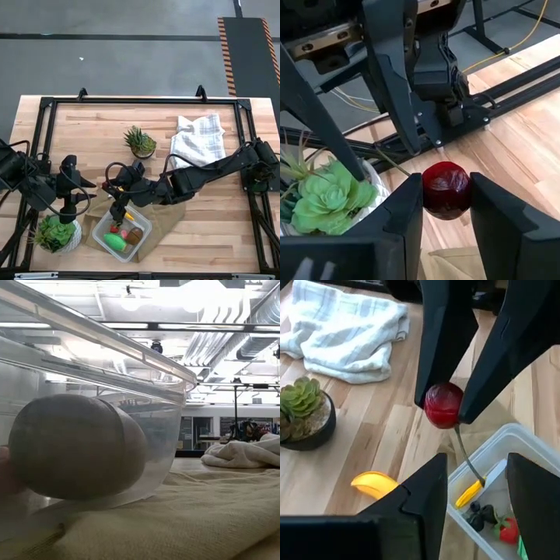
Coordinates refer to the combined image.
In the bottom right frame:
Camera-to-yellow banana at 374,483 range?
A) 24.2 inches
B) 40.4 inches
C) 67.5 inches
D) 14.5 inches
D
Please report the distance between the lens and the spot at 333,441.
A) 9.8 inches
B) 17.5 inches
B
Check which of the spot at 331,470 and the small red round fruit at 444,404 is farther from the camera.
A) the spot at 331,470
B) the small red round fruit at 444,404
A
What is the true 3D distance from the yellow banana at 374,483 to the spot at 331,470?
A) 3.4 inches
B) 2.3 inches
A
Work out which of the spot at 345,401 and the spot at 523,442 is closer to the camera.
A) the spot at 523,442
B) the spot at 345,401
A
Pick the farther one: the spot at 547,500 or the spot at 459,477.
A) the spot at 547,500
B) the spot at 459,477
B
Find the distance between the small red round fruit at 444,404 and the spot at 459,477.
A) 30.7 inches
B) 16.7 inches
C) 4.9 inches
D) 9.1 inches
D
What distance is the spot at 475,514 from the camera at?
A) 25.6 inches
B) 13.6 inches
B
